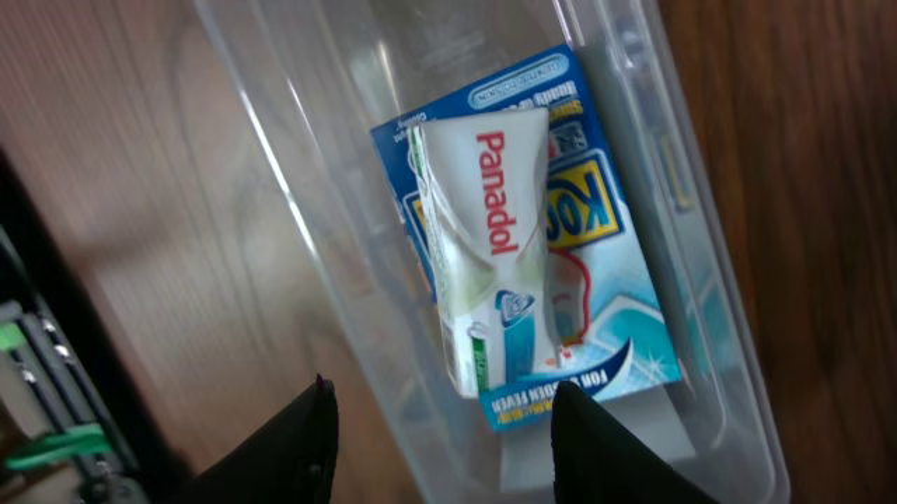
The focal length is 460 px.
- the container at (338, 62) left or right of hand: left
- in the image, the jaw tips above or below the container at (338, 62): below
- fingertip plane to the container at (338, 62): 19 centimetres
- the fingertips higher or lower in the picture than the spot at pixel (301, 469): higher
